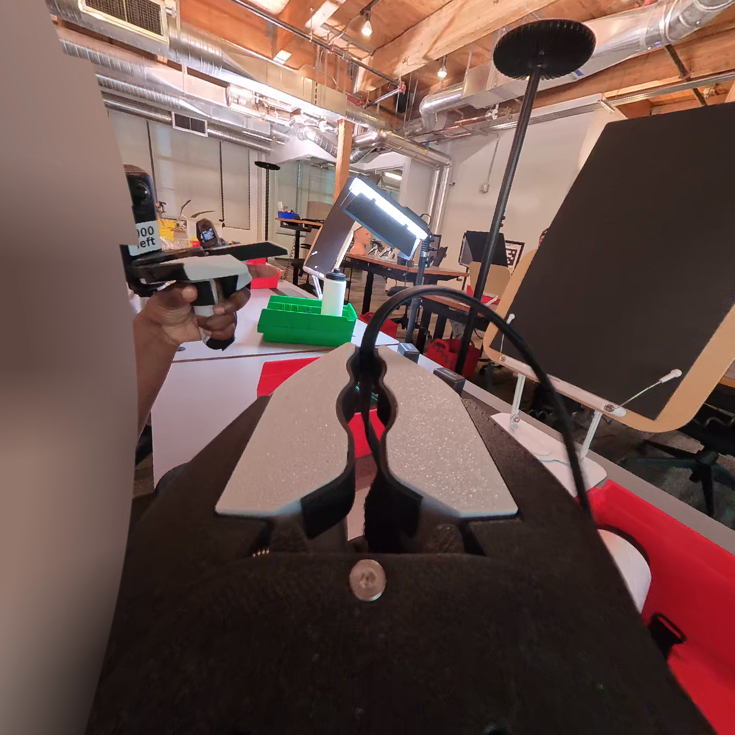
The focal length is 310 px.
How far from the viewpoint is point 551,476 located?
7.2cm

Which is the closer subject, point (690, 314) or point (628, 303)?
point (690, 314)

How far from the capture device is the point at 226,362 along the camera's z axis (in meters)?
0.77

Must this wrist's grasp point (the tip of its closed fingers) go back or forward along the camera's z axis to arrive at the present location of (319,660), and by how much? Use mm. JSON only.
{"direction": "back", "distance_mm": 103}

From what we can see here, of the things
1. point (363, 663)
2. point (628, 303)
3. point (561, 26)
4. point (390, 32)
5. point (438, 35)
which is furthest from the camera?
point (390, 32)

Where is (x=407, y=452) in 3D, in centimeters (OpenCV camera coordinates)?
(1.0, 2.1, 7.8)

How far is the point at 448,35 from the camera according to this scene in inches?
130.26

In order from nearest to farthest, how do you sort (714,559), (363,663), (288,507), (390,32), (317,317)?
(363,663)
(288,507)
(714,559)
(317,317)
(390,32)

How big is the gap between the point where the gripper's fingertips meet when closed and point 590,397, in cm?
49.0

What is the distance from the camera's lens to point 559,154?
4244 mm

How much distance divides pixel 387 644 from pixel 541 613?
0.02m

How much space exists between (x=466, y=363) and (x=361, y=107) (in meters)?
4.39

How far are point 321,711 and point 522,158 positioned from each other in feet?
19.85

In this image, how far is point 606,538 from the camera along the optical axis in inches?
13.57

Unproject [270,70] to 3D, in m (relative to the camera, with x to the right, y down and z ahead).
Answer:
(-1.213, -3.726, 3.870)

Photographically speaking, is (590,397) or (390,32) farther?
(390,32)

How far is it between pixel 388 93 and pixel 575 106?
7.881 feet

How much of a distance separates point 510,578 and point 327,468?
41mm

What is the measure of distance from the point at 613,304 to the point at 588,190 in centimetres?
22.2

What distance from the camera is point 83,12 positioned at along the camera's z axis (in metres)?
2.84

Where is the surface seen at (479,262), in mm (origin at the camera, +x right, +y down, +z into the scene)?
(765, -717, 2105)

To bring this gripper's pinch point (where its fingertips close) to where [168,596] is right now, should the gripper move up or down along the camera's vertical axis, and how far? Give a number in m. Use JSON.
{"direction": "down", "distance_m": 0.046}

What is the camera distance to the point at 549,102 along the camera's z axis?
14.022 ft

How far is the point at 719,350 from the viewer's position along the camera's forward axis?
394 millimetres

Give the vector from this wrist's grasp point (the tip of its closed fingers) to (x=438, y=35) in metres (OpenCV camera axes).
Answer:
(0.784, -3.657, 3.259)

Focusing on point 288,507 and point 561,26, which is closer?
point 288,507

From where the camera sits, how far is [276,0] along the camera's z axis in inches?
142.81
